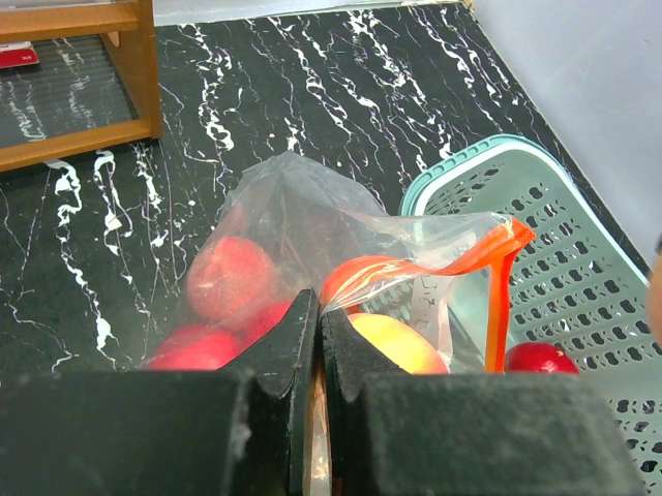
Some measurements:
Tell me how far into the scene point 142,50 sits, measured from the camera.
Answer: 13.1 inches.
Is it point 655,222 or point 267,357 that's farther from the camera?
Answer: Point 655,222.
please estimate depth for point 432,162
Answer: 22.2 inches.
Estimate depth: point 306,298.
Answer: 5.5 inches.
